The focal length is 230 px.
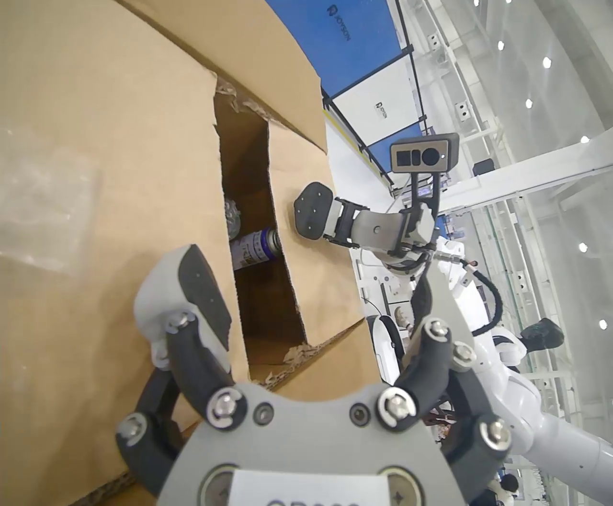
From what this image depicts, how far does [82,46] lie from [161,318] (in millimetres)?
129

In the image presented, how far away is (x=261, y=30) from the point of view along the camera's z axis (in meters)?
0.215

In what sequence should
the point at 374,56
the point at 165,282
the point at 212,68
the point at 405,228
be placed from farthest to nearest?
1. the point at 374,56
2. the point at 405,228
3. the point at 212,68
4. the point at 165,282

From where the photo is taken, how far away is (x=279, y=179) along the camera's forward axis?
0.756ft

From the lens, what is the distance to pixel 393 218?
0.226m

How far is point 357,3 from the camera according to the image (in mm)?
1804

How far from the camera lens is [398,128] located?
3634mm

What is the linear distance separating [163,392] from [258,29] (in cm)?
30.0

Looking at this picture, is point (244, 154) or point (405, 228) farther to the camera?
point (244, 154)

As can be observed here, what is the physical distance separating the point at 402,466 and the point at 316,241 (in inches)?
8.35

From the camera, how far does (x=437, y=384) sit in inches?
2.65

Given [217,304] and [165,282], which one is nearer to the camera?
[165,282]

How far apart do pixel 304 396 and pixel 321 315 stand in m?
0.075

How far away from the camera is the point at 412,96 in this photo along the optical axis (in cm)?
298.0

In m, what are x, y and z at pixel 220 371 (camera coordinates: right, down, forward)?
(-0.029, 0.037, 0.070)

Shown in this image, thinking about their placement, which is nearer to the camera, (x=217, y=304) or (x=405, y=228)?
(x=217, y=304)

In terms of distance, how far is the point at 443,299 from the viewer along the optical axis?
0.312 feet

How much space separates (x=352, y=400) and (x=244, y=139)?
26.7 cm

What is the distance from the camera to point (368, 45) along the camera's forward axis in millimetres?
2214

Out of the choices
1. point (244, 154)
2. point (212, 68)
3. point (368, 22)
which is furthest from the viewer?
point (368, 22)

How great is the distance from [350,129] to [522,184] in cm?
401.5

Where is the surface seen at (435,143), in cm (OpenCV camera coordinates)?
(12.4, -11.1, 22.9)

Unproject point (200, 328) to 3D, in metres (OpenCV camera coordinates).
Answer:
(-0.040, 0.027, 0.080)
